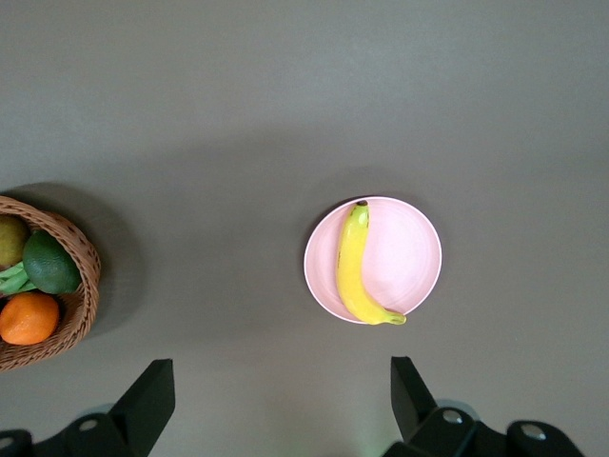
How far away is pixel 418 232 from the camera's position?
1.740 feet

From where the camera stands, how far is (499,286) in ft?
1.866

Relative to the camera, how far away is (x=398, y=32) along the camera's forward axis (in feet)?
1.495

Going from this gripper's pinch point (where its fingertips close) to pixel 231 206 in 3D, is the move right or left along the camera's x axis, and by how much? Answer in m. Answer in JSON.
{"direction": "left", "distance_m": 0.096}

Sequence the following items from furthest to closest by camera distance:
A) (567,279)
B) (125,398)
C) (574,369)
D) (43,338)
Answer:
(574,369) > (567,279) > (43,338) > (125,398)

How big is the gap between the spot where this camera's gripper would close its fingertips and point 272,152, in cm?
37.8

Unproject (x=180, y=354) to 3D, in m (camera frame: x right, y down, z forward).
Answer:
(-0.209, 0.206, 0.605)

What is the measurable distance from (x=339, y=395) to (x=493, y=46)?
0.576m

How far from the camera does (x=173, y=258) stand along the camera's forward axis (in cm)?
55.0

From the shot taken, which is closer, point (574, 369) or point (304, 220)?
point (304, 220)

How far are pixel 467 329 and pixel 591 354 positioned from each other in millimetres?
221

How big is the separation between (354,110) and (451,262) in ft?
0.878

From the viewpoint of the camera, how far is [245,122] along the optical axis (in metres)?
0.488

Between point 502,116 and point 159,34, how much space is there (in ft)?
1.495

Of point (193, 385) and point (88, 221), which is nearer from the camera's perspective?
point (88, 221)

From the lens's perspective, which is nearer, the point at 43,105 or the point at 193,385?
the point at 43,105

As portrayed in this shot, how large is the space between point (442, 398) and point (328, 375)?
0.673 ft

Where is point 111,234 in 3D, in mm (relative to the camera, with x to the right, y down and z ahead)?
(-286, 7, 537)

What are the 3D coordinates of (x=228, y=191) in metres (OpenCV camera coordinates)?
(-0.110, -0.054, 0.519)

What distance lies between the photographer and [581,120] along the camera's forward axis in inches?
19.29

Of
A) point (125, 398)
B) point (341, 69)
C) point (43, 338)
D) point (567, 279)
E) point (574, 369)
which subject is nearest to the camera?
point (125, 398)

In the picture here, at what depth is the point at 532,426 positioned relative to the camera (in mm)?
95

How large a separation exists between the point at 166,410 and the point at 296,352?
0.483 meters

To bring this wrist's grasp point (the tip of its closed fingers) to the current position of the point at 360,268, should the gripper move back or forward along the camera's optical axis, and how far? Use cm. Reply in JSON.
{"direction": "forward", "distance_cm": 35.7}

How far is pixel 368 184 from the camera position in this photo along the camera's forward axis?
0.516m

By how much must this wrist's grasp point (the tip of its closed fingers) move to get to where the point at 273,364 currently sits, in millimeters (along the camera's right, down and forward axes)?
(-45, 164, 449)

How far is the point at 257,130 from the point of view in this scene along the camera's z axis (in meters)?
0.492
